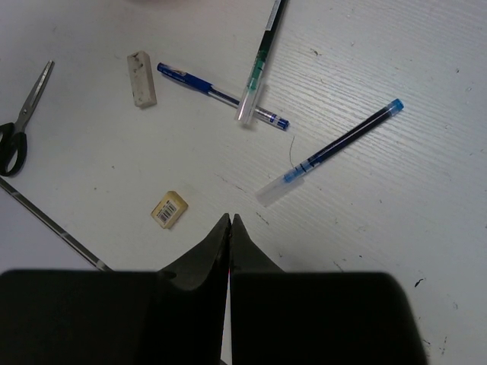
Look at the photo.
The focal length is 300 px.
gripper axis vs the blue pen seen at column 291, row 179: inside 5 centimeters?
[a] Yes
[b] No
[b]

Robot, how far forward along the approach axis is the whitish eraser seen at column 139, row 61 from your fingertips?
[a] 11 centimeters
[b] 21 centimeters
[b]

Must the end effector translate rightward to align with the whitish eraser seen at column 139, row 61?
[a] No
[b] Yes
[a]

depth from camera for the blue pen seen at column 291, row 179
[a] 26 centimeters
[b] 13 centimeters
[a]

